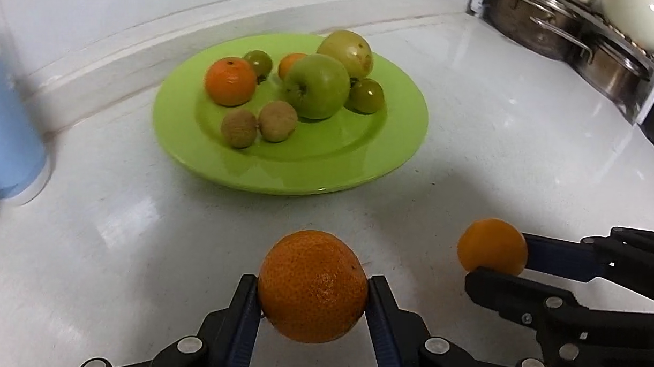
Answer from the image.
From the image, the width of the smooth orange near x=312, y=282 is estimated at 38 millimetres.
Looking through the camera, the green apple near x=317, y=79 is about 221 millimetres away.
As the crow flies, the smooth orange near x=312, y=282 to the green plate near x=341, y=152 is 139 millimetres.
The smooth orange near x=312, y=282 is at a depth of 100 millimetres.
